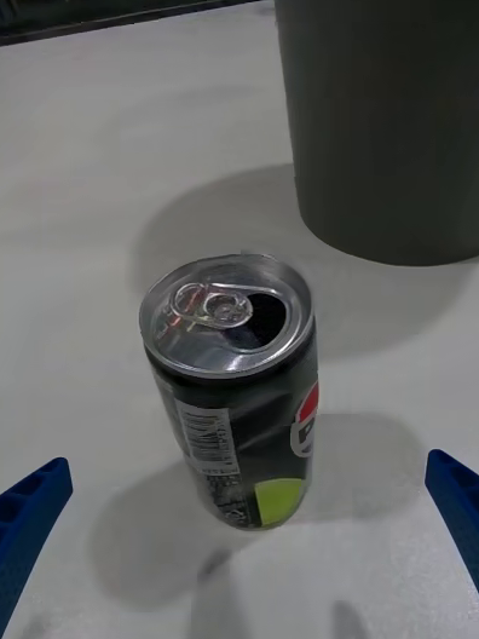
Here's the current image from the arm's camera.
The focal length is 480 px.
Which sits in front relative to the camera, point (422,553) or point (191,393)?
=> point (191,393)
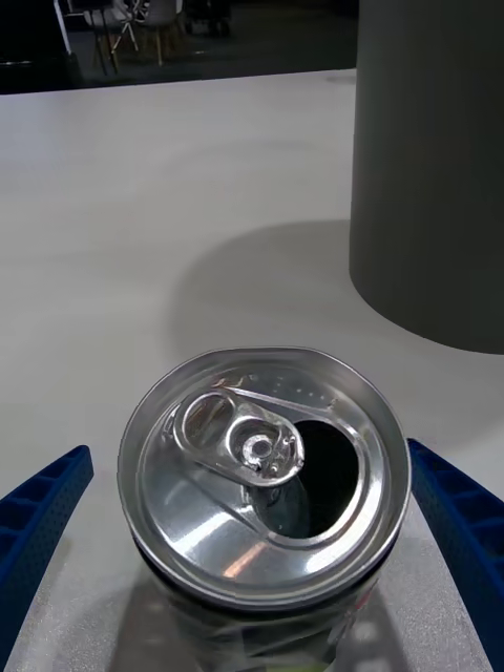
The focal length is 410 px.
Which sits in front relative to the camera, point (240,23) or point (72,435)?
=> point (72,435)
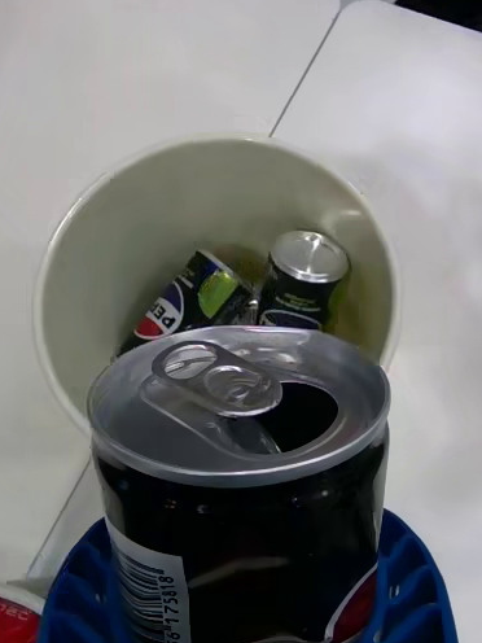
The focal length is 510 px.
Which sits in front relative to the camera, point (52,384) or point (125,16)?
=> point (52,384)
